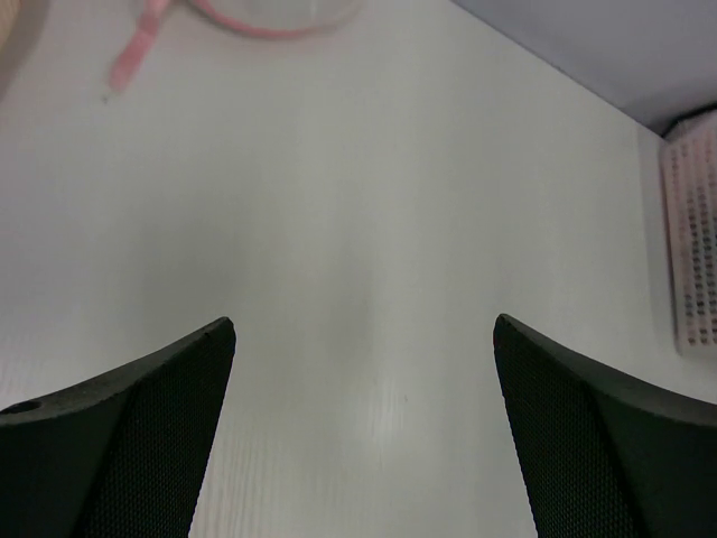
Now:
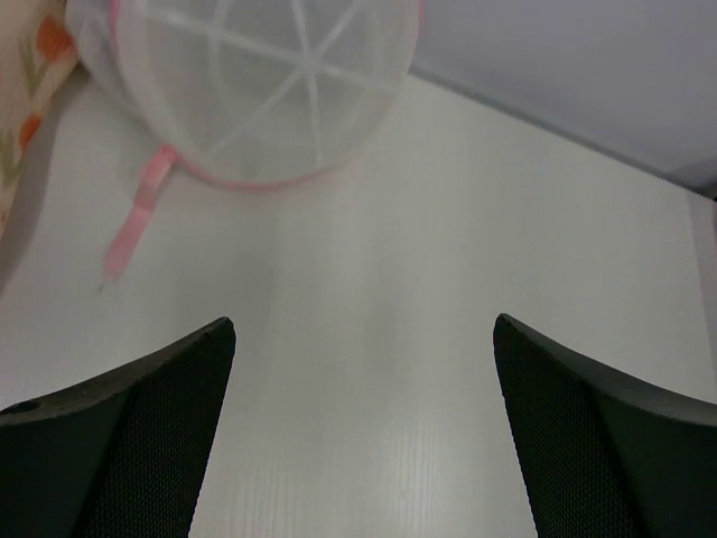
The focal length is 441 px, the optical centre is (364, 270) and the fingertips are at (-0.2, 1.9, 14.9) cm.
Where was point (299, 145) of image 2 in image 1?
out of view
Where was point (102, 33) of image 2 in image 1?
out of view
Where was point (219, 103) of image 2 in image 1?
out of view
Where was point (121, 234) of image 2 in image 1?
[125, 53]
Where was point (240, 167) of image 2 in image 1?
[240, 5]
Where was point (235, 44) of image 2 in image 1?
out of view
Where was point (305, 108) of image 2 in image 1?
out of view
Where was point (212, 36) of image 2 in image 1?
out of view
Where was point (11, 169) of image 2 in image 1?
out of view
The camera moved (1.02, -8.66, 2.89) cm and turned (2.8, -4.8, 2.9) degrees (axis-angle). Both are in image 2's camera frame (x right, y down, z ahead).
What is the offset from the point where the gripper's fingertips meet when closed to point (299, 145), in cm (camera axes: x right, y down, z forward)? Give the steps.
Same point in image 1: out of view, so can't triangulate
Depth ≈ 25.1 cm
Right of the camera = (x - centre x) · depth / focal length = (299 - 364) · 25.1 / 441 = -3.7 cm
Down from the camera = (y - centre y) · depth / focal length = (145 - 270) · 25.1 / 441 = -7.1 cm
Offset = (right, down, depth) - fingertips = (-3.7, -7.1, 25.1) - (-0.2, 1.9, 14.9) = (-3.5, -9.0, 10.2) cm
Would the fingertips close on that exact spot? no
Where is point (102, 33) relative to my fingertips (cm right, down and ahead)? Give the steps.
Same point in image 1: out of view, so can't triangulate
Depth ≈ 21.8 cm
Right of the camera ≈ -13.2 cm
Down from the camera ≈ -11.9 cm
Offset = (right, down, depth) - fingertips = (-13.2, -11.9, 21.8) - (-0.2, 1.9, 14.9) = (-13.0, -13.8, 6.9) cm
Would the fingertips close on that exact spot? no
